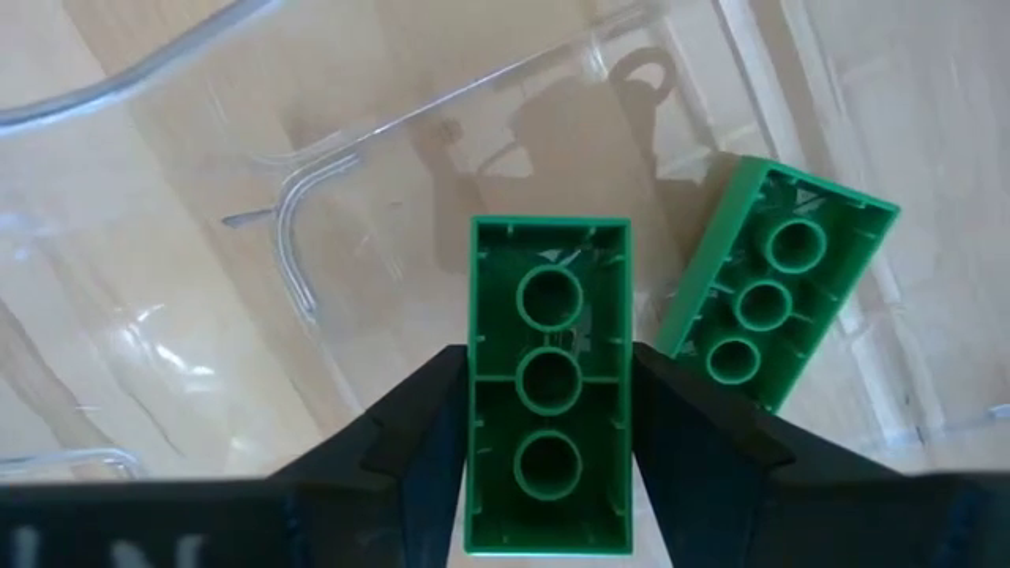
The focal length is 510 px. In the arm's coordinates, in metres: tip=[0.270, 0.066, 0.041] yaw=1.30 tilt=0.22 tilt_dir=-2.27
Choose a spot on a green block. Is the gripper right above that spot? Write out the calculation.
Green block: at (549, 316)
Going straight down, the gripper lands at: (552, 365)
Offset right in the image ≈ -0.001 m
Offset up in the image ≈ 0.013 m
Image right, in the arm's axes = (cos(yaw), sin(yaw)) = (cos(1.30), sin(1.30)) = (0.267, 0.964)
Image up, in the arm's axes = (-sin(yaw), cos(yaw)) = (-0.964, 0.267)
Move = offset right × image right + offset up × image up = -0.001 × (0.267, 0.964) + 0.013 × (-0.964, 0.267) = (-0.013, 0.003) m
Target = tip + move = (0.270, 0.066) + (-0.013, 0.003) = (0.257, 0.069) m
Distance to move = √((-0.013)² + 0.003²) = 0.013 m
Lined up (within 0.02 m)? 0.013 < 0.02, so yes
